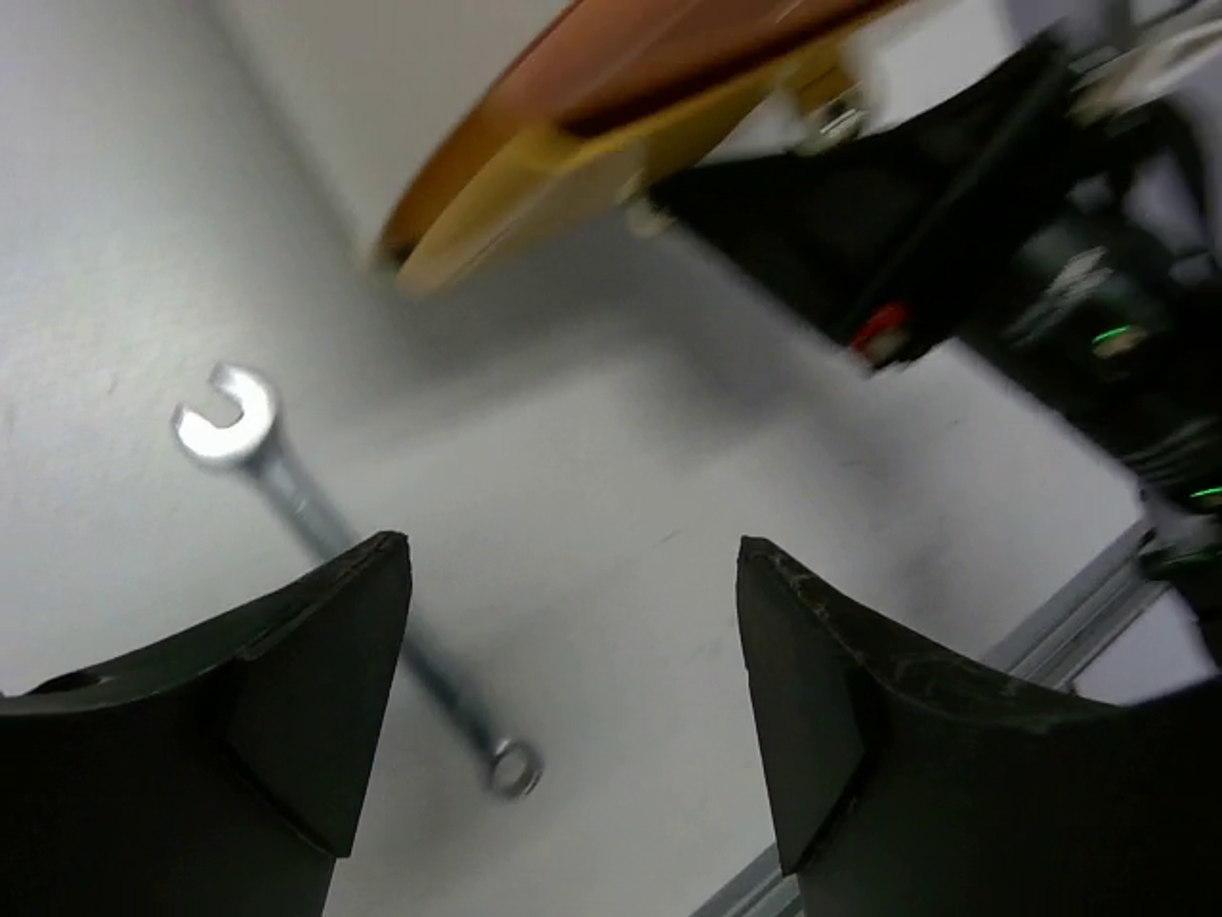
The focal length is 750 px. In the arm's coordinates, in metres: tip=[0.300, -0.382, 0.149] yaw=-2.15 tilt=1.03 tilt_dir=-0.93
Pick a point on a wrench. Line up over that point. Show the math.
Wrench: at (252, 447)
Where the gripper would land: (395, 530)
Error right in the image: about -0.047 m
Error up in the image: about 0.028 m
Image right, in the arm's axes = (cos(yaw), sin(yaw)) = (cos(-2.15), sin(-2.15)) = (-0.547, -0.837)
Image up, in the arm's axes = (-sin(yaw), cos(yaw)) = (0.837, -0.547)
Move = error right * image right + error up * image up = -0.047 * (-0.547, -0.837) + 0.028 * (0.837, -0.547) = (0.049, 0.024) m
New position = tip + move = (0.300, -0.382) + (0.049, 0.024) = (0.349, -0.358) m
Distance to move = sqrt(0.049^2 + 0.024^2) = 0.055 m
Lined up to begin with (within 0.02 m)? 0.055 >= 0.02, so no
